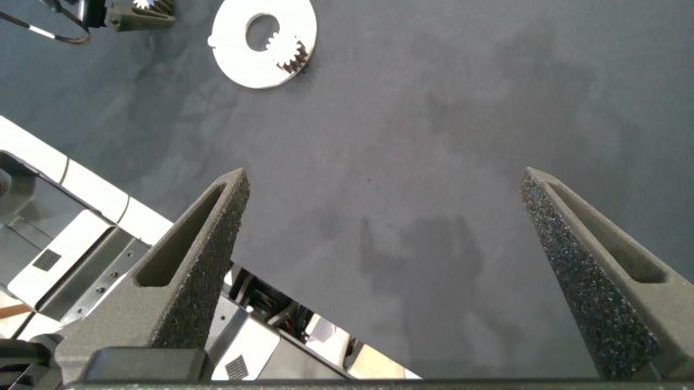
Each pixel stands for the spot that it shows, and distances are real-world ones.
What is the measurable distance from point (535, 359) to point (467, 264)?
11.6cm

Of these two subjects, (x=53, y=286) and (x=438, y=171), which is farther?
(x=53, y=286)

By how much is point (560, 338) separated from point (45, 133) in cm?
71.5

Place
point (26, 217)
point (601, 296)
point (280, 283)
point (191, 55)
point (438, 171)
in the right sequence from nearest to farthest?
point (601, 296), point (438, 171), point (280, 283), point (191, 55), point (26, 217)

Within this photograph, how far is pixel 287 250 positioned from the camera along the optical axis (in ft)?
1.386

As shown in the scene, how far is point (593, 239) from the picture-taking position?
87 mm

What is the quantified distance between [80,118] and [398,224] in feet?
1.535

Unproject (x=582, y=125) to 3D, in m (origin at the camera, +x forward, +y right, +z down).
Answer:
(0.358, 0.237, -0.072)

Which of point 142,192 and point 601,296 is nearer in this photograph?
point 601,296

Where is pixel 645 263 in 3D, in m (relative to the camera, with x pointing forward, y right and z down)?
(0.082, 0.069, 0.016)

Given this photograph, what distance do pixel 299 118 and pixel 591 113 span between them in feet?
1.031

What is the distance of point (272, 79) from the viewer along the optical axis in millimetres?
423

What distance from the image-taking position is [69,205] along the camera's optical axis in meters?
0.506

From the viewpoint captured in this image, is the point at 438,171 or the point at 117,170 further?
the point at 117,170

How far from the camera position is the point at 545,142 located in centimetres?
36.5

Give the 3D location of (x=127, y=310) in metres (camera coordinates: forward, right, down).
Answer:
(0.070, -0.045, 0.023)

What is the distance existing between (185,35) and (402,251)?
1.292 feet

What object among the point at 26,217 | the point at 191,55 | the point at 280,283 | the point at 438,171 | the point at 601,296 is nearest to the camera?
the point at 601,296

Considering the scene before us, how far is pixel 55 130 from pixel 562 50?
66.1 cm

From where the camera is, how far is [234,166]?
0.440m

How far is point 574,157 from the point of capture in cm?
35.9

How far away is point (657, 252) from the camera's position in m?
0.342

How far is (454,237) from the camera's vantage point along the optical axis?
0.382 meters
